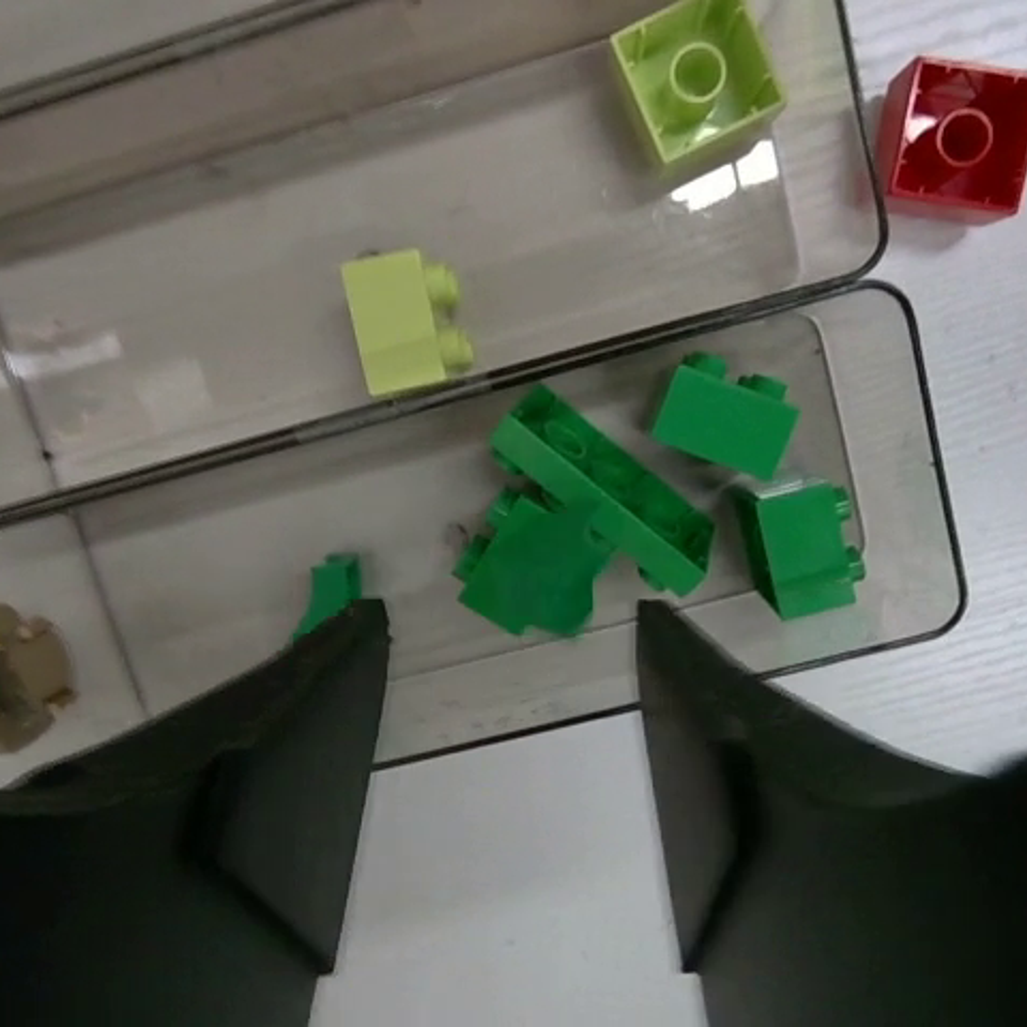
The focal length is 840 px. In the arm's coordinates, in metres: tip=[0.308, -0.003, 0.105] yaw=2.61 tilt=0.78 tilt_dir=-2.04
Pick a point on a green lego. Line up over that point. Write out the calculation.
Green lego: pixel (401, 298)
Spot straight below the gripper: (529, 563)
Error right in the picture ≈ -0.029 m
Error up in the picture ≈ 0.064 m
Picture right, in the arm's axes = (cos(yaw), sin(yaw)) = (cos(2.61), sin(2.61)) = (-0.862, 0.507)
Picture up, in the arm's axes = (-sin(yaw), cos(yaw)) = (-0.507, -0.862)
Move = error right × picture right + error up × picture up = -0.029 × (-0.862, 0.507) + 0.064 × (-0.507, -0.862) = (-0.007, -0.070) m
Goal = tip + move = (0.308, -0.003) + (-0.007, -0.070) = (0.301, -0.073) m
Distance to move = √((-0.007)² + (-0.070)²) = 0.070 m
Lined up before moving (within 0.02 m)? 0.070 ≥ 0.02, so no
